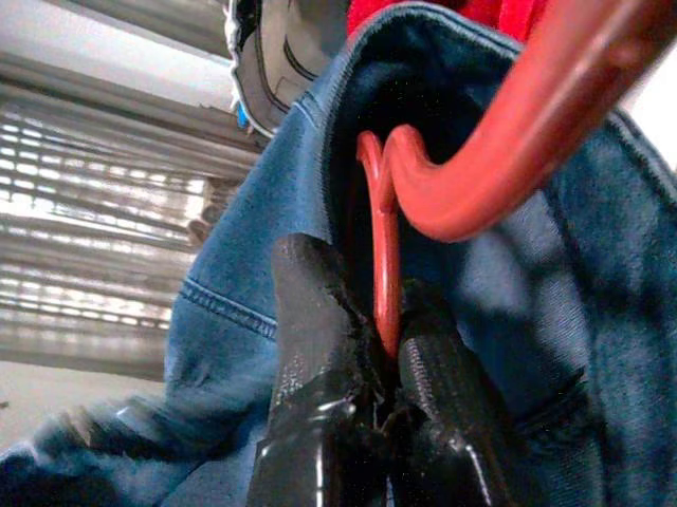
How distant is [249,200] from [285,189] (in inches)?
0.74

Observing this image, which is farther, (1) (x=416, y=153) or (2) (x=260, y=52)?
(2) (x=260, y=52)

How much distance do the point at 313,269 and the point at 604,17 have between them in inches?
2.04

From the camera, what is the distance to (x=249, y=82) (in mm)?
345

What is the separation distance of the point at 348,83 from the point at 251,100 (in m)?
0.272

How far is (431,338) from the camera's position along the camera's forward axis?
0.067m

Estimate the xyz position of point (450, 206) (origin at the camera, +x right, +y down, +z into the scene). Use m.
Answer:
(0.015, -0.006, 0.056)

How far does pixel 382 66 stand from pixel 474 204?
0.225 ft

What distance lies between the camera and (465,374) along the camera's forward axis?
6.2cm

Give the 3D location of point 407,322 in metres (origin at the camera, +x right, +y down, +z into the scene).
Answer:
(0.012, 0.012, 0.071)

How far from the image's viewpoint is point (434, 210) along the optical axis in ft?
0.190

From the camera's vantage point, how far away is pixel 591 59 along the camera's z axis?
1.76 inches

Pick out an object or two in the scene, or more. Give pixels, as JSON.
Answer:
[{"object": "red hanger", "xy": [477, 180]}]

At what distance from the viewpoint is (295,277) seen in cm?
7.4

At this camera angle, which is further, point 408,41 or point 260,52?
point 260,52

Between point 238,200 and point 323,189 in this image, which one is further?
point 238,200

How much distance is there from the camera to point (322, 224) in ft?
0.365

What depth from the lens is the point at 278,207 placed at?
0.149 metres
